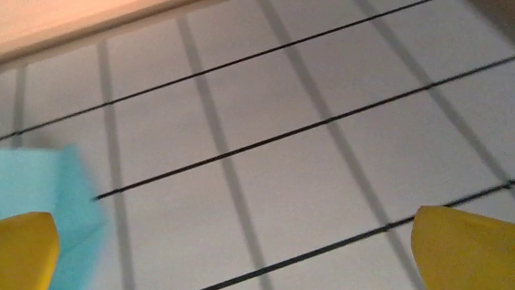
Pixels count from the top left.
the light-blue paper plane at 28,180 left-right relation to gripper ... Left
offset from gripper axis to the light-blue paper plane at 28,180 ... 17.1 centimeters left, 13.0 centimeters down
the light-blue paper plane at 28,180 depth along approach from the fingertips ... 17.6 centimeters
